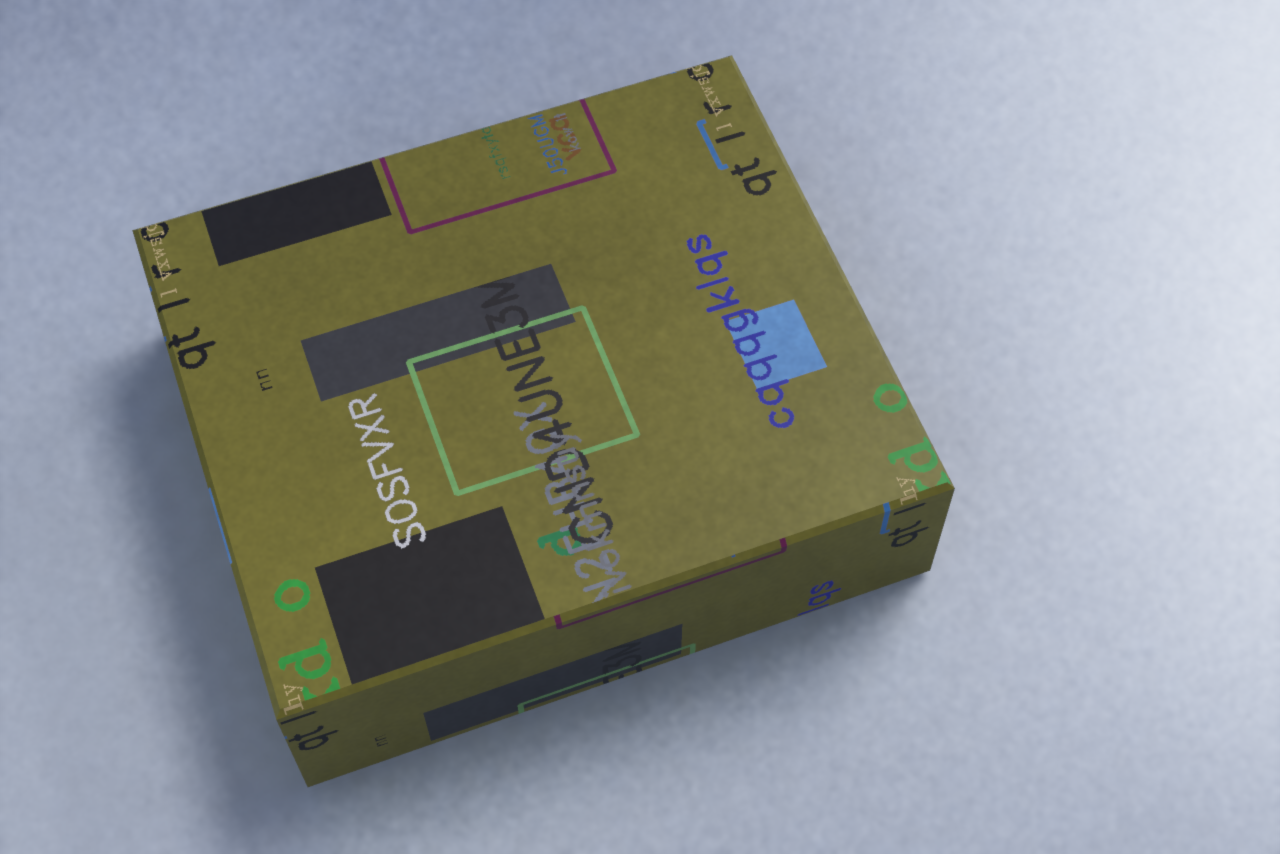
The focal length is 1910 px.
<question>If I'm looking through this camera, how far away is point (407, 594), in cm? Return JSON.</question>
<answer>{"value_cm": 22.9}</answer>
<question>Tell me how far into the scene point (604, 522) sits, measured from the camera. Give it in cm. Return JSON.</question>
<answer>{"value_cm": 23.4}</answer>
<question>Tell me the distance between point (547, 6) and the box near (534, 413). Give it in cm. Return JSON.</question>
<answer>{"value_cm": 9.5}</answer>
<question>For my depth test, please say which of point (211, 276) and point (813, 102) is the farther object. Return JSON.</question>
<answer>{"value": "point (813, 102)"}</answer>
